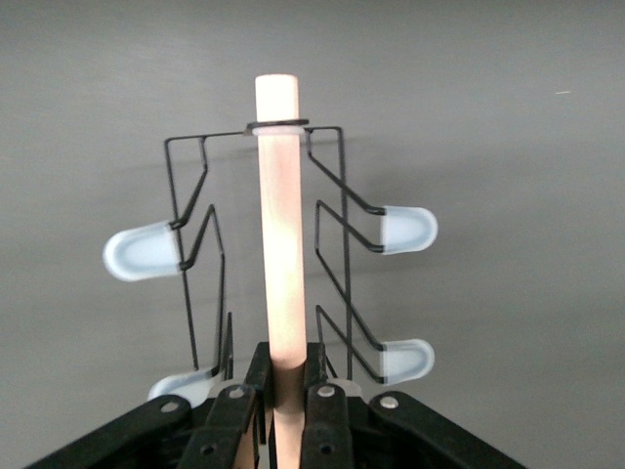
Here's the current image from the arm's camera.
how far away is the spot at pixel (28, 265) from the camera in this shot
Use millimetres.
409
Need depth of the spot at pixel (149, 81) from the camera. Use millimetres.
366
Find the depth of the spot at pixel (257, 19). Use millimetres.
357
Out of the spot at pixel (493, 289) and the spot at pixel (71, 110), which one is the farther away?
spot at pixel (493, 289)
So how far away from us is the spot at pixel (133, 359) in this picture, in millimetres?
450
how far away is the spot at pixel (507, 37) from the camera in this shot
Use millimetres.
377
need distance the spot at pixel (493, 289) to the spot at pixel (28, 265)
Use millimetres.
533
